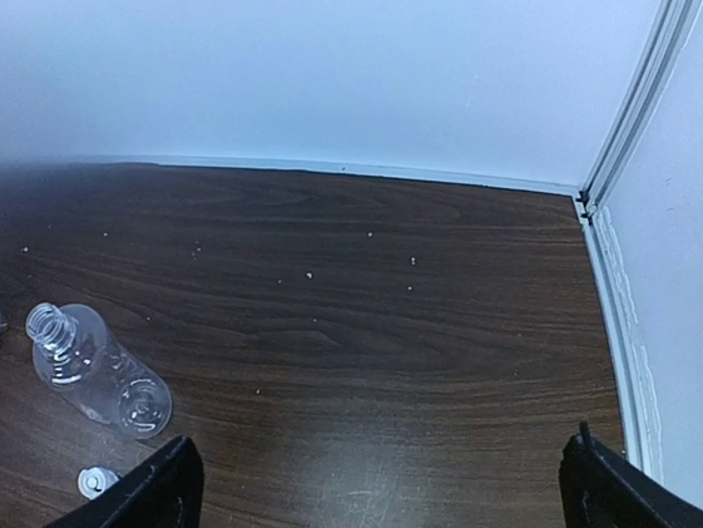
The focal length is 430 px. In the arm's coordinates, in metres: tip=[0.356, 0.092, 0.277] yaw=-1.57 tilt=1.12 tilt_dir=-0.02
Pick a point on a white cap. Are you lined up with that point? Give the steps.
White cap: at (95, 480)
Going straight down, the gripper lands at: (375, 522)
Offset right in the picture ≈ -0.240 m
Offset up in the picture ≈ 0.003 m
Picture right, in the arm's axes = (cos(yaw), sin(yaw)) = (cos(-1.57), sin(-1.57)) = (0.001, -1.000)
Picture up, in the arm's axes = (-sin(yaw), cos(yaw)) = (1.000, 0.001)
Move = offset right × picture right + offset up × picture up = -0.240 × (0.001, -1.000) + 0.003 × (1.000, 0.001) = (0.003, 0.240) m
Target = tip + move = (0.356, 0.092) + (0.003, 0.240) = (0.359, 0.332) m
Length of the move = √(0.003² + 0.240²) = 0.240 m
Lined up (within 0.02 m)? 0.240 ≥ 0.02, so no
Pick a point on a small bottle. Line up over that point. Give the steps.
Small bottle: at (82, 361)
Going straight down, the gripper lands at: (375, 522)
Offset right in the picture ≈ -0.197 m
Offset up in the picture ≈ 0.071 m
Picture right, in the arm's axes = (cos(yaw), sin(yaw)) = (cos(-1.57), sin(-1.57)) = (0.001, -1.000)
Picture up, in the arm's axes = (-sin(yaw), cos(yaw)) = (1.000, 0.001)
Move = offset right × picture right + offset up × picture up = -0.197 × (0.001, -1.000) + 0.071 × (1.000, 0.001) = (0.071, 0.197) m
Target = tip + move = (0.356, 0.092) + (0.071, 0.197) = (0.427, 0.289) m
Length of the move = √(0.071² + 0.197²) = 0.209 m
Lined up already (within 0.02 m)? 0.209 ≥ 0.02, so no
